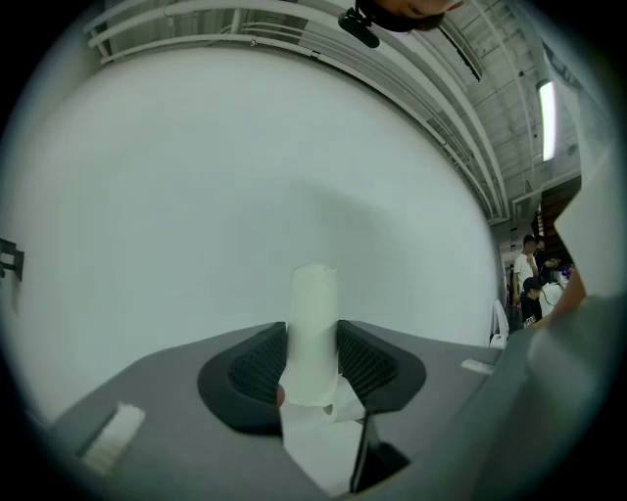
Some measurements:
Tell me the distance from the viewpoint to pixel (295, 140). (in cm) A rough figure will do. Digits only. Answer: 33
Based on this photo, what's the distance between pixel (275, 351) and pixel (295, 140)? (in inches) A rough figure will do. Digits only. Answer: 17
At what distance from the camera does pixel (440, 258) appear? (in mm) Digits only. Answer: 491
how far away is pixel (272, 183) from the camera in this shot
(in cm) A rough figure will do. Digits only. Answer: 29
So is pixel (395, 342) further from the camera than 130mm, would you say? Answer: Nope.
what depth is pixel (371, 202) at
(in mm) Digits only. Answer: 384
